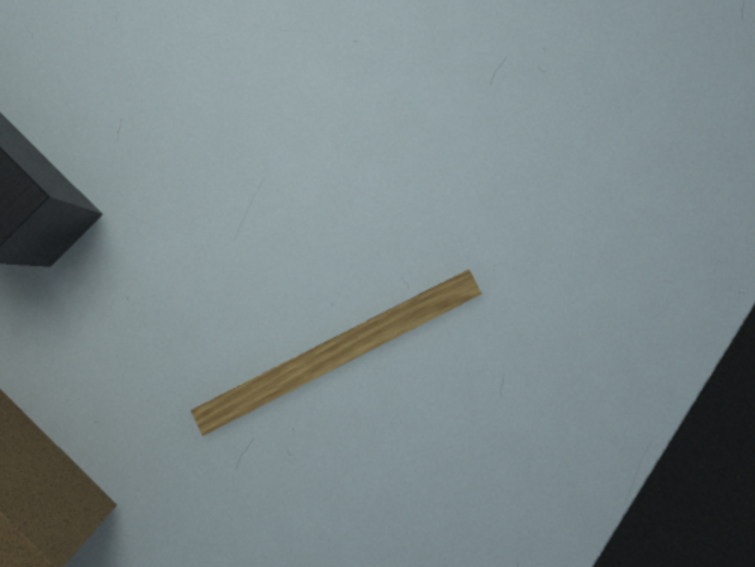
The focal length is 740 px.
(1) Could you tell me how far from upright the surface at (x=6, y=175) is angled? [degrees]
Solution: approximately 90 deg
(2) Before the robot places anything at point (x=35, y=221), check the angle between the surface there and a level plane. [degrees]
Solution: approximately 89 deg
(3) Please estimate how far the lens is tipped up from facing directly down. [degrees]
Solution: approximately 5 deg
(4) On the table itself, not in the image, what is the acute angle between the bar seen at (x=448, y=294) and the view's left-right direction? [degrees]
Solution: approximately 27 deg
